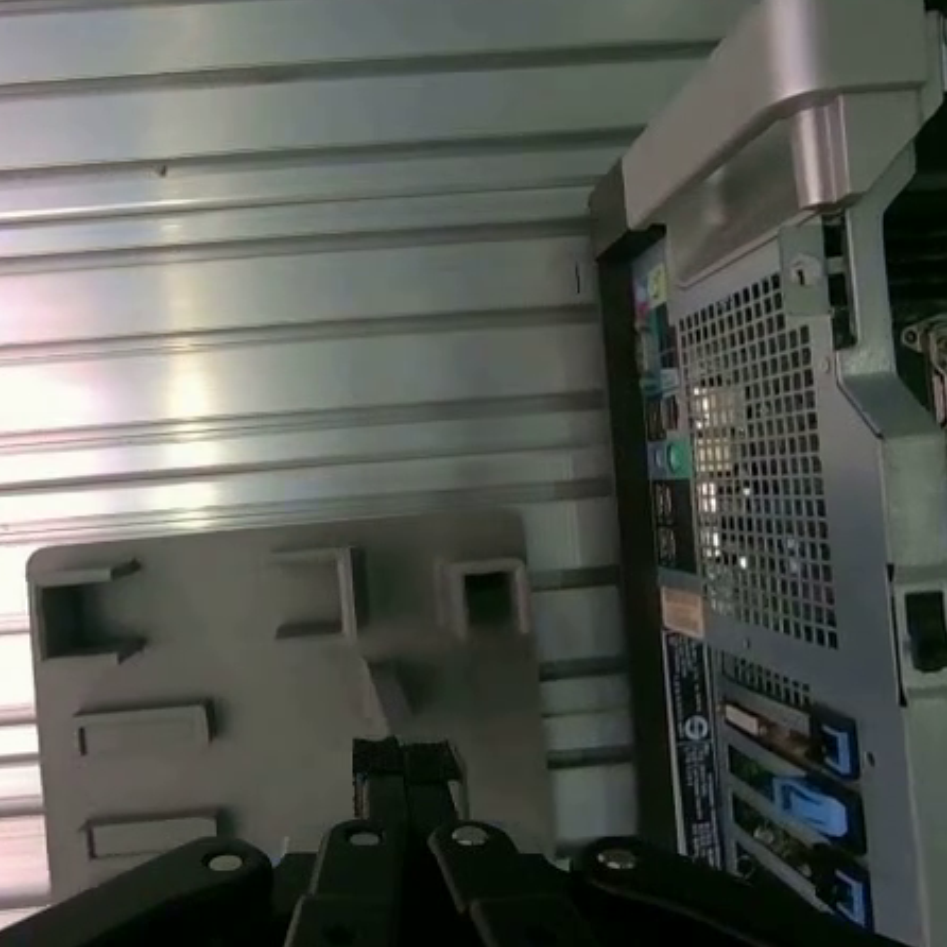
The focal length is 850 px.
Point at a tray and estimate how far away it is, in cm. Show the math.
Pixel: (245, 659)
Endpoints: (37, 725), (538, 675)
Apparent size = √((538 - 37)² + (725 - 675)²) = 503 px
Real size ≈ 21.7 cm
Depth = focal length · real size / apparent size = 850 · 21.7 / 503 = 36.7 cm
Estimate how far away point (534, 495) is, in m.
0.376
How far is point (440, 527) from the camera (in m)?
0.367
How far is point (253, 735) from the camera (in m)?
0.361
